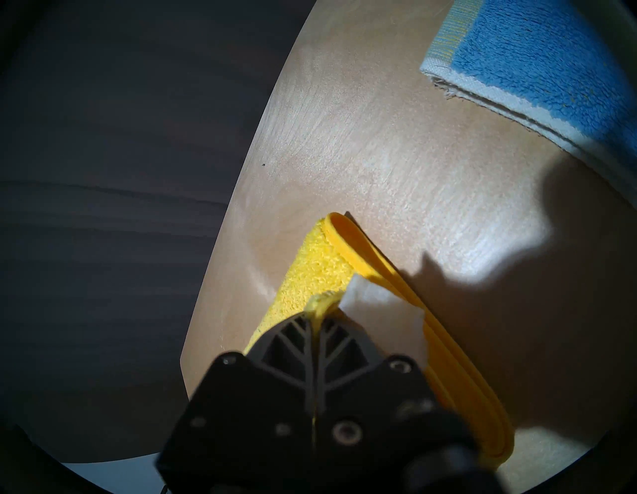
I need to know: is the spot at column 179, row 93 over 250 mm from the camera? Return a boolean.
true
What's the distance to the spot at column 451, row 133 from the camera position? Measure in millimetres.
113
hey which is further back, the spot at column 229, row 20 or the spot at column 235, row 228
spot at column 229, row 20
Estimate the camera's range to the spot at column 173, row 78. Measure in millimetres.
577
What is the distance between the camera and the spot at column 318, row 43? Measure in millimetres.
191
